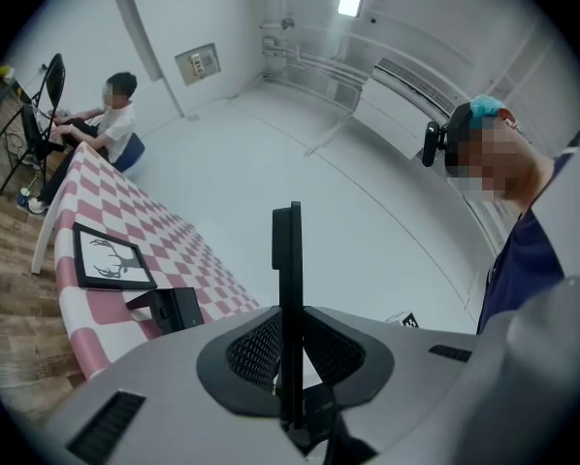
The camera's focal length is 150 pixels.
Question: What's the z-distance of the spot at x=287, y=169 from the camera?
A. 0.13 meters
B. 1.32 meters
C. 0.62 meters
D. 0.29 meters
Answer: B

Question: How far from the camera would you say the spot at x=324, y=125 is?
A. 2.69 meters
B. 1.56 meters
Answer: B

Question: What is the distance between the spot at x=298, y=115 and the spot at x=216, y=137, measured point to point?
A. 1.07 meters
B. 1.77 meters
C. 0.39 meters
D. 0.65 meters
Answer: A

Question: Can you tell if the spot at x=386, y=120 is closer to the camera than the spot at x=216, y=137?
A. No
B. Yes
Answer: B

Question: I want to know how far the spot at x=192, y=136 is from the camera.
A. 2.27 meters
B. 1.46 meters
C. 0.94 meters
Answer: B

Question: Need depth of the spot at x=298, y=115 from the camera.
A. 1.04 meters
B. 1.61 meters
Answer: B

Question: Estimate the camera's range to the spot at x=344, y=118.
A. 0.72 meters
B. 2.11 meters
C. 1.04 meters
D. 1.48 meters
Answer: D

